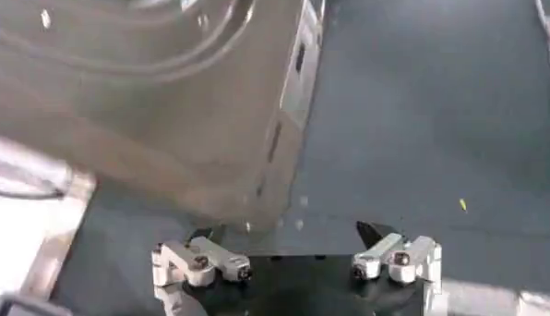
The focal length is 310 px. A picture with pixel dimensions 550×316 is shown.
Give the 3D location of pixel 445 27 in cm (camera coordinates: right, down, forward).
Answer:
(32.0, -24.6, 56.3)

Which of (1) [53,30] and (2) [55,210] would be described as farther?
(2) [55,210]

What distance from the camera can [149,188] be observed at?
0.377 meters

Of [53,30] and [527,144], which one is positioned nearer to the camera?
[53,30]

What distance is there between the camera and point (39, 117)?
26.2 centimetres

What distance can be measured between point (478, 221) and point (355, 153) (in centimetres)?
23.7

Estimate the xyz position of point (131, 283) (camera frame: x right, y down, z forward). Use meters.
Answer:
(-0.377, 0.328, 0.801)

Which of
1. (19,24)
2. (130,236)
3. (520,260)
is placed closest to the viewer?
(19,24)

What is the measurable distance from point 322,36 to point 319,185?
1.101ft

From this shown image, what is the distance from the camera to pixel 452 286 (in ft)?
1.449

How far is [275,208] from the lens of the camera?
2.020 feet

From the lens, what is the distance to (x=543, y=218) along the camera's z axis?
0.423 metres

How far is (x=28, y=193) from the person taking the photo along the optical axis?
88.1cm

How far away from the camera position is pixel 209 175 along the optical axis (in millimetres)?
432

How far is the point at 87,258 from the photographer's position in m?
0.943

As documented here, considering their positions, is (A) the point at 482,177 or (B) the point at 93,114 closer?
(B) the point at 93,114

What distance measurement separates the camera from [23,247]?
2.774 ft

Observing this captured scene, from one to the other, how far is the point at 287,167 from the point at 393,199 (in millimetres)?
213

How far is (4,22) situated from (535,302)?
642mm

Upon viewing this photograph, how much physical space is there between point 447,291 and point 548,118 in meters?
0.307

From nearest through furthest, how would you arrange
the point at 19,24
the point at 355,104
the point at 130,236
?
the point at 19,24 → the point at 355,104 → the point at 130,236

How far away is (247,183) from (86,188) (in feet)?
2.539

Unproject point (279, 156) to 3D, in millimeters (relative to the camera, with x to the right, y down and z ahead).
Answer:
(8, -3, 592)
